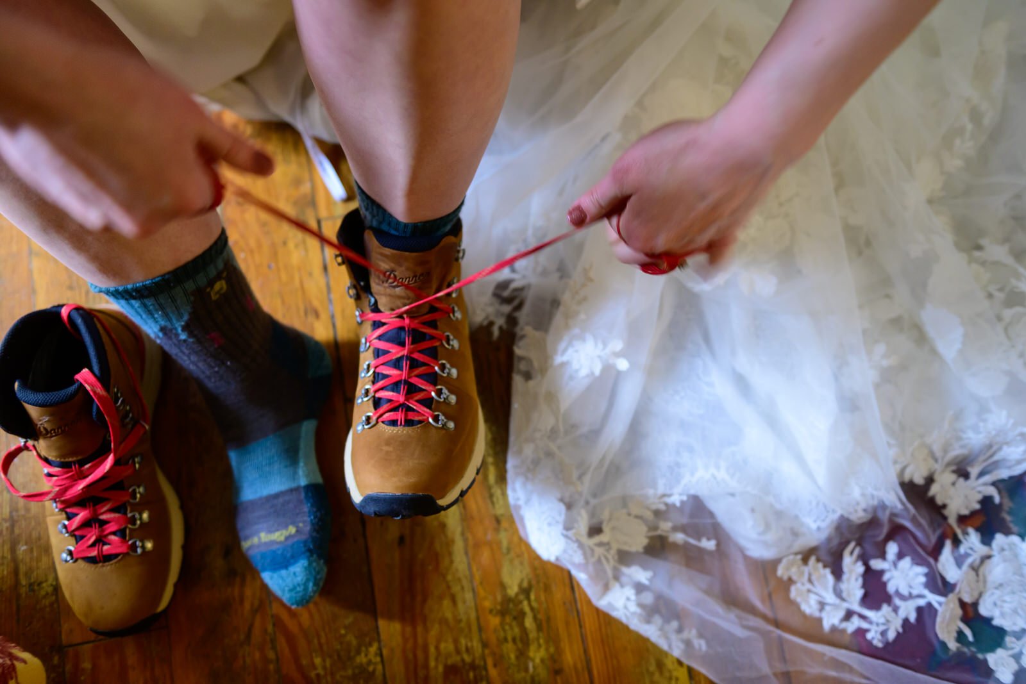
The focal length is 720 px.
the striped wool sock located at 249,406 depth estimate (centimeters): 54
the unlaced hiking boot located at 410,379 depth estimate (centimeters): 49
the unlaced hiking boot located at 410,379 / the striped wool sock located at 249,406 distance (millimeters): 140
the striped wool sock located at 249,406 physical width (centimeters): 9
